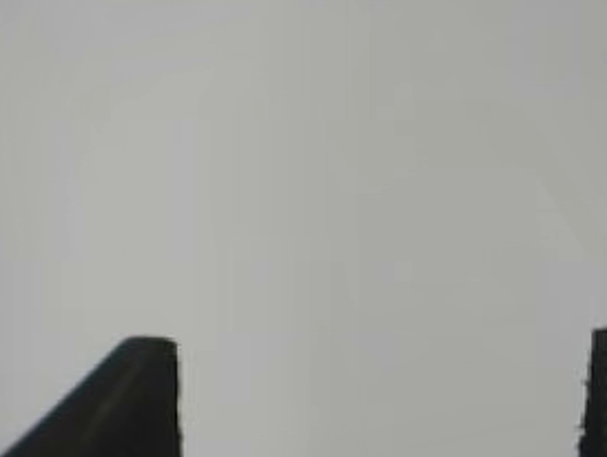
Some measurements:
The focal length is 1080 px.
(1) What depth does the camera see the spot at x=492, y=302 at, in m? Roughly is fine. Tell me briefly.
Solution: Close to 0.40 m.
(2) Estimate the distance that separates the spot at x=492, y=302 and the spot at x=145, y=249. In m, please. Roughly is fine. Tell me briefly.
Solution: Estimated: 0.13 m.
(3) How far back from the lens is the spot at x=322, y=298, in m? Roughly is fine. Tell me briefly.
Solution: Close to 0.40 m.
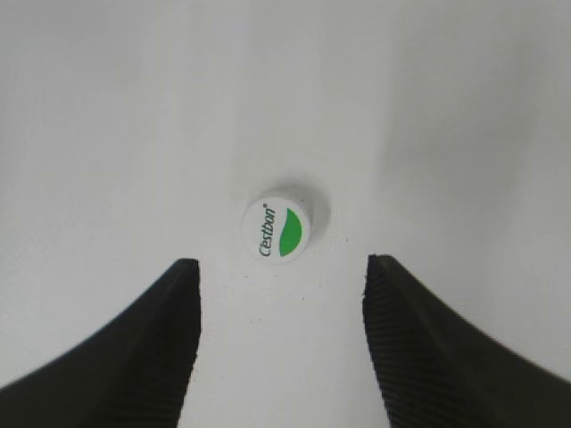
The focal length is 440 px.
(4) What depth does the camera see the spot at x=329, y=197 at, in m? Roughly is fine. Tell me briefly.
Solution: Close to 0.19 m.
(5) Estimate the distance that separates the spot at x=431, y=130 and the spot at x=558, y=151. In m, please. Roughly is fine. Tell me briefly.
Solution: Estimated: 0.05 m.
(6) How far back from the lens is the spot at x=510, y=183, in m? Roughly is fine. Tell me briefly.
Solution: Close to 0.18 m.
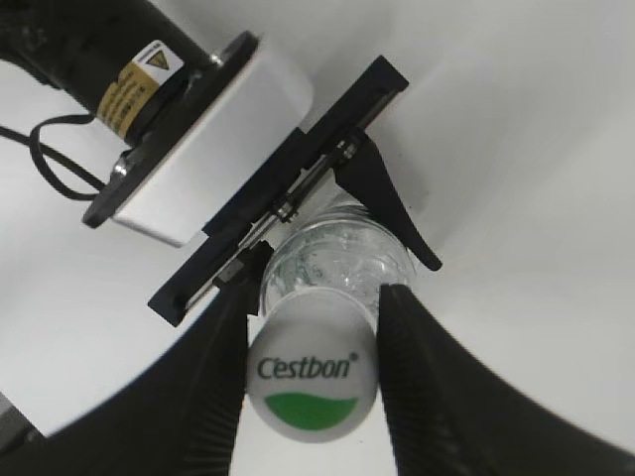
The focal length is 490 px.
(7) What depth does the camera see the spot at x=296, y=72 at, in m? Roughly is fine. Tell me briefly.
Solution: Close to 0.16 m.
(8) Estimate the distance that separates the spot at x=179, y=368 and the spot at x=478, y=187. In m, please. Roughly is fine. Tell me briefly.
Solution: Estimated: 0.25 m.
(9) How far back from the lens is the spot at x=478, y=187, in m? Roughly is fine. Tell me briefly.
Solution: Close to 0.30 m.
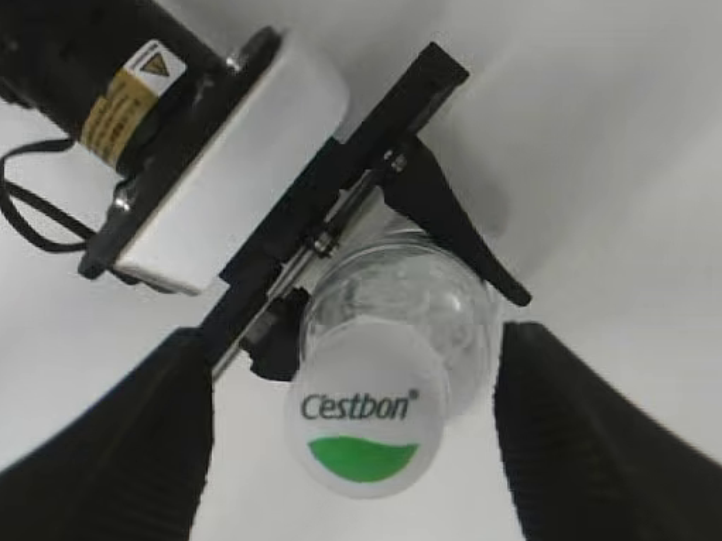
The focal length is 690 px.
(10) What depth does the camera see the spot at x=156, y=105 at, in m? Roughly is fine. Tell me briefly.
Solution: Close to 0.24 m.
(11) Estimate the distance that separates the spot at x=156, y=105 and the spot at x=231, y=19. In m, please. Roughly is fine. Tell me briefly.
Solution: Estimated: 0.12 m.
(12) How far back from the lens is the spot at x=519, y=58, in m? Roughly is fine. Tell me briefly.
Solution: Close to 0.32 m.
